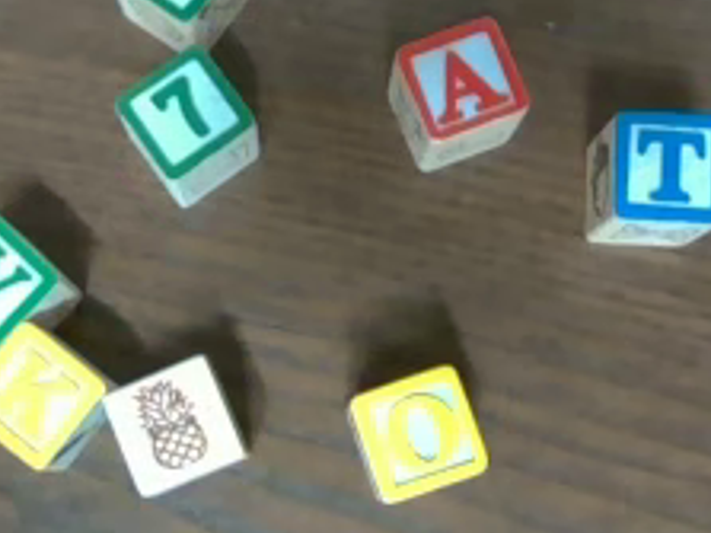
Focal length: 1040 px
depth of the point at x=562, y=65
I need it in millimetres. Roughly 330 millimetres from the viewpoint.
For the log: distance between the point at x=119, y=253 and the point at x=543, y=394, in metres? I get 0.133 metres.
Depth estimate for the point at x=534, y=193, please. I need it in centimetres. It's 32.2 centimetres away.
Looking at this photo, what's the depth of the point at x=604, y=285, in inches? 12.5 inches or so.
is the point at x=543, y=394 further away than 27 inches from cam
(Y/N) N.
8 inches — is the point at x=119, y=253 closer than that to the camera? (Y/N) N.
